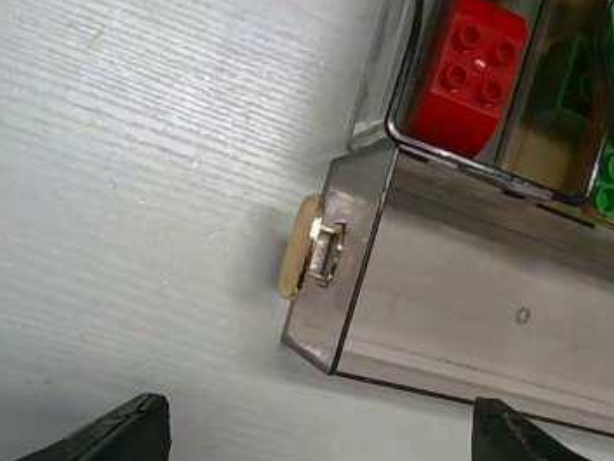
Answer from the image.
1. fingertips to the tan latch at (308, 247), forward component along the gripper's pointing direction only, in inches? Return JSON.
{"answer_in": 3.6}
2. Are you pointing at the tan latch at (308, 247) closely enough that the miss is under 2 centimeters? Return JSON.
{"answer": false}
